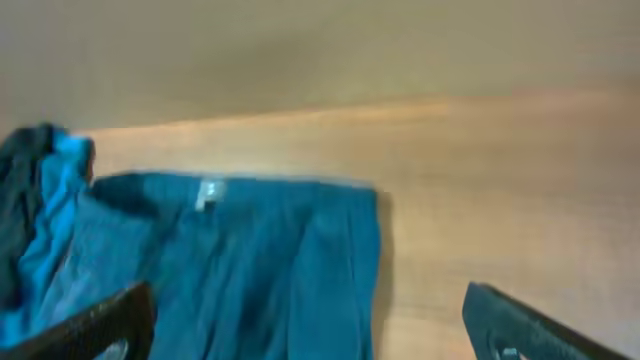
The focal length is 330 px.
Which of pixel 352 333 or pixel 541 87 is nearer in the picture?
pixel 352 333

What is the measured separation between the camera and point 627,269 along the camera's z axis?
252 millimetres

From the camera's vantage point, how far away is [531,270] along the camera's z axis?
0.27 meters

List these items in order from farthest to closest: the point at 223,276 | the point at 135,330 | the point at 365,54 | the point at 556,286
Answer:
the point at 223,276
the point at 365,54
the point at 556,286
the point at 135,330

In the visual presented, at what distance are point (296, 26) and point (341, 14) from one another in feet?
0.14

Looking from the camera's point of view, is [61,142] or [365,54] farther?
[61,142]

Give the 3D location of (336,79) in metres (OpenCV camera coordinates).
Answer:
(0.022, -0.111, 0.360)

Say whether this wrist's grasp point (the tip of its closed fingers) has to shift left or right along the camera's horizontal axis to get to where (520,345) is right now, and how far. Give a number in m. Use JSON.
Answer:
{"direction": "right", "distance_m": 0.046}

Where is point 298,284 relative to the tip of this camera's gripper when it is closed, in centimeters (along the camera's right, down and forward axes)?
(-1.8, 7.2, 23.4)

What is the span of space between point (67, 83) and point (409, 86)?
454mm

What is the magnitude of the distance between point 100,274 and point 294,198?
0.842 feet

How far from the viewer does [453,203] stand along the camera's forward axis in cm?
31.7

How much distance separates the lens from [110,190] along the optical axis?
42.4cm

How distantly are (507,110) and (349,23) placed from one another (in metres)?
0.19

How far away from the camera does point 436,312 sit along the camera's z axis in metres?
0.29

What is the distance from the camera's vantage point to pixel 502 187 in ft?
1.01

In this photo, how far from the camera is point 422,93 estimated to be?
14.33 inches

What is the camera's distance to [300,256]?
34.3cm

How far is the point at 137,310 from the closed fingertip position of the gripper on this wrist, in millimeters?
48

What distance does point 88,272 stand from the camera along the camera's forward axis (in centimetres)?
40.1

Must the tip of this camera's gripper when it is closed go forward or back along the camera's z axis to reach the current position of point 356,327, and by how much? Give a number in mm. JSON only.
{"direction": "forward", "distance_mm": 197}

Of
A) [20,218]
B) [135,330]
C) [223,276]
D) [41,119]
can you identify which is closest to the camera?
[135,330]

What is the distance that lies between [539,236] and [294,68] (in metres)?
0.29

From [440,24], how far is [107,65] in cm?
37.6

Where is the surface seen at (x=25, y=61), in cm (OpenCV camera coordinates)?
(-36.6, -14.8, 40.4)

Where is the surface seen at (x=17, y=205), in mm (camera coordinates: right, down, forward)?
(-486, 43, 521)
